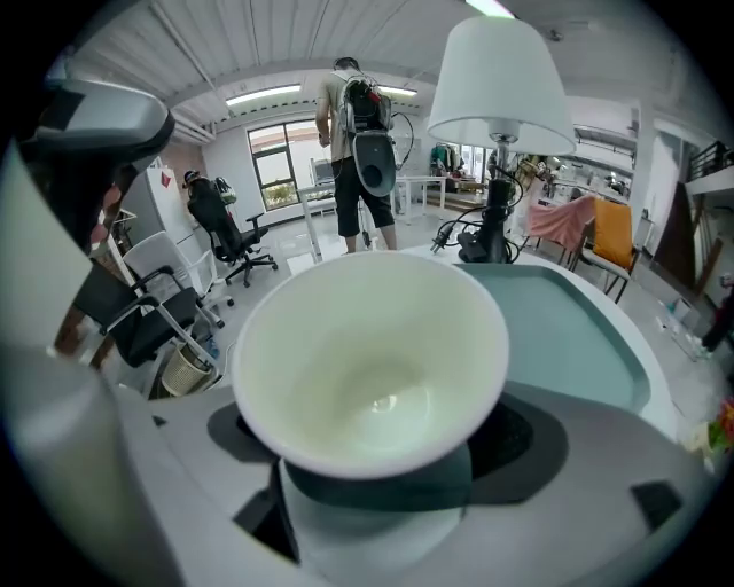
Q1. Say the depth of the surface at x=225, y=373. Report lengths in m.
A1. 0.80

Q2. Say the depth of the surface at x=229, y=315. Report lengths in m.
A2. 1.22

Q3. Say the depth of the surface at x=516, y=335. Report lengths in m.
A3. 0.13

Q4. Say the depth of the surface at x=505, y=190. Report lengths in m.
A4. 0.20

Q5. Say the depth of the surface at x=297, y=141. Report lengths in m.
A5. 3.04

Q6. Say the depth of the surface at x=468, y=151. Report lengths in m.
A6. 3.61

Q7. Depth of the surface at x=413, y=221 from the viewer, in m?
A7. 2.72

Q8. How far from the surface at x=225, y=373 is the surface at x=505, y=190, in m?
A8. 1.37

